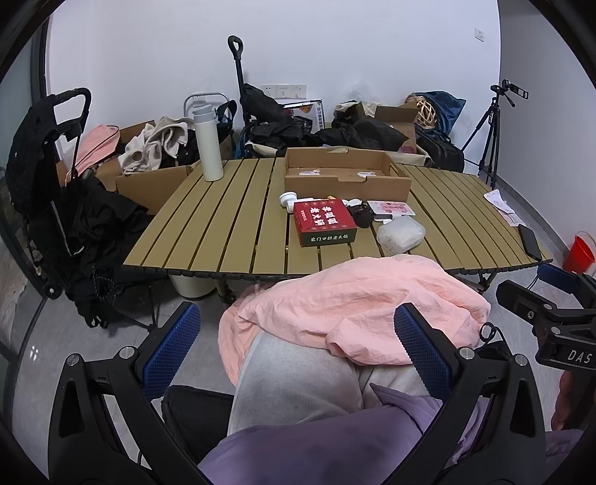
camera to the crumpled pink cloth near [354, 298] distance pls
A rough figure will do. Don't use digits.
twenty-five centimetres

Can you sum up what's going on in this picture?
Someone sits with a pink cloth over their lap at a slatted table holding a few items, in a room with cluttered boxes and bags along the wall, seen past a gripper's jaws.

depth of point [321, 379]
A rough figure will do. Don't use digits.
twenty-three centimetres

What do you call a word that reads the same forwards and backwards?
A palindrome

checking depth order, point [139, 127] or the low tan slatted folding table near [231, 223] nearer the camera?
the low tan slatted folding table near [231, 223]

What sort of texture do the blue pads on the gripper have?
A fine grid of small bumps

